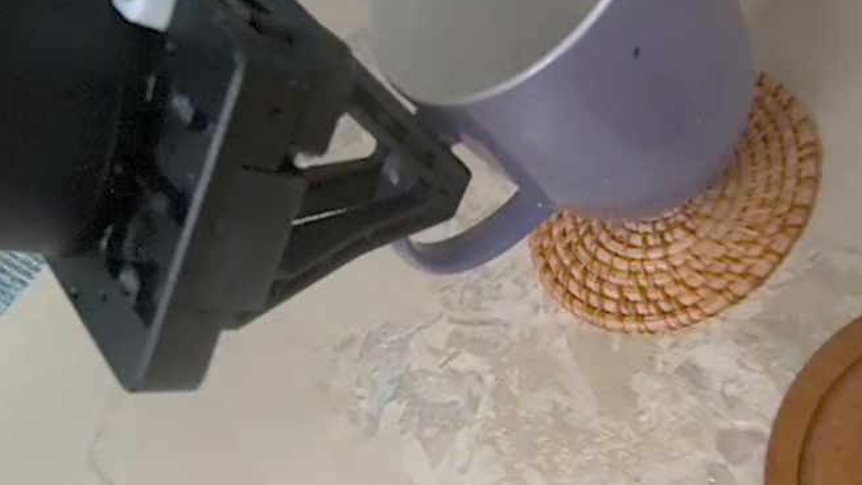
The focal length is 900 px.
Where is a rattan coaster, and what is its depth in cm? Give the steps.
Pixel: (640, 276)
Endpoints: (571, 311), (818, 141)
Size in the image = sqrt((818 - 571)^2 + (311 - 141)^2) = 300 px
Real size: about 9.9 cm
Depth = focal length * real size / size in the image = 900 * 9.9 / 300 = 29.7 cm
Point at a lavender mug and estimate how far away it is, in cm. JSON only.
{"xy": [588, 106], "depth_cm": 21.8}
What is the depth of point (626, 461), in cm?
29.1
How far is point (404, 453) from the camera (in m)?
0.336
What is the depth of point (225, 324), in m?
0.167
